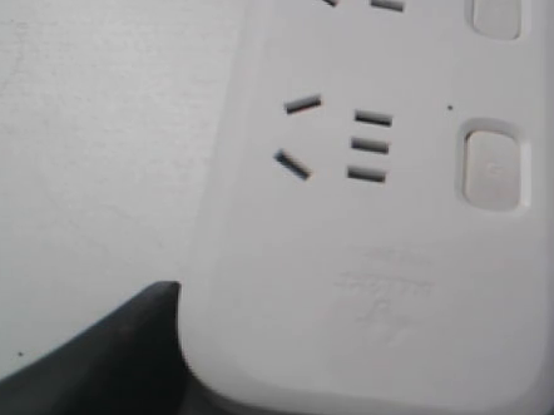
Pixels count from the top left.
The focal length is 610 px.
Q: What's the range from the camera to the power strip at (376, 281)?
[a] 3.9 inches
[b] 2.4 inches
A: a
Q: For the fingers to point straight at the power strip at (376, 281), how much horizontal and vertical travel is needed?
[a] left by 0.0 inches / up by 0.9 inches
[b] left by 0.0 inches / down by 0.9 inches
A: a
